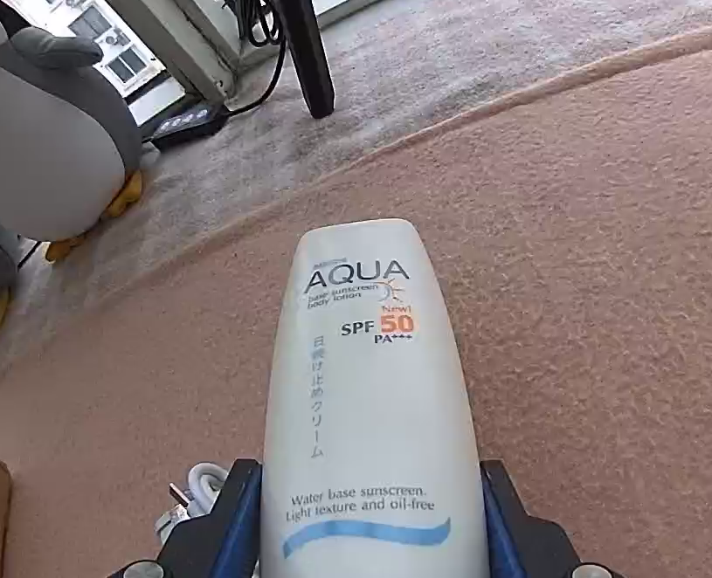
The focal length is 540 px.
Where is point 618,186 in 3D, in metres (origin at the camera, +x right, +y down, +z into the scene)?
(0.088, -0.036, 0.166)

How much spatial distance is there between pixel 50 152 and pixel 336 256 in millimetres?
264

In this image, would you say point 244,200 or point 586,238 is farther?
point 244,200

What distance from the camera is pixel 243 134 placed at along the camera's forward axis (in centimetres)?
31.7

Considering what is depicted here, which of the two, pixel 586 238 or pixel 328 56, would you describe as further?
pixel 328 56

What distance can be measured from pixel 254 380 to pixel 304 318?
0.255 ft

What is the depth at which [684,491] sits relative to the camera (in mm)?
107

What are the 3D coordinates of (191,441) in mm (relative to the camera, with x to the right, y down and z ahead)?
(-63, 57, 194)

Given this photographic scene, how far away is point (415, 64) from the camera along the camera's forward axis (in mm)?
271

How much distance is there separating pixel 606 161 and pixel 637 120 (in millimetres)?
25

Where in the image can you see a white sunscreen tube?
(369, 427)

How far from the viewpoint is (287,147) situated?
27.9 cm

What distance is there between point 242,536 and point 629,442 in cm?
9.6

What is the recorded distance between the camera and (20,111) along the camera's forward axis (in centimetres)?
27.8

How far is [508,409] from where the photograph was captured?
14.3cm

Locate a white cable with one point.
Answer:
(197,487)

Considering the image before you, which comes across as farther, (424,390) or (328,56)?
(328,56)

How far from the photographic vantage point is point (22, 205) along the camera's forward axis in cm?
32.3

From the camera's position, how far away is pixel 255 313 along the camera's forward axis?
8.48 inches
